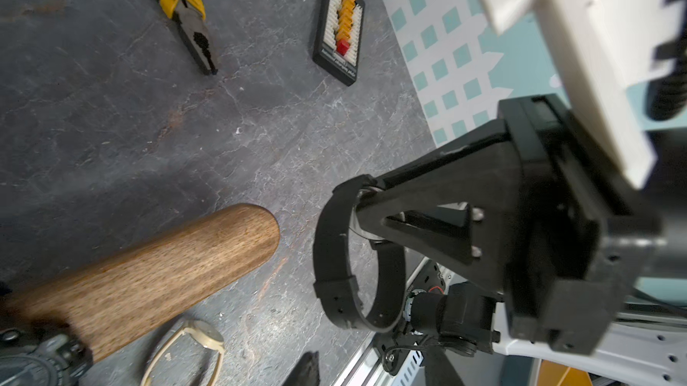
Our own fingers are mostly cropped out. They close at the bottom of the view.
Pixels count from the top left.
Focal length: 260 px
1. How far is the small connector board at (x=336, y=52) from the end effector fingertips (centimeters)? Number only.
39.1
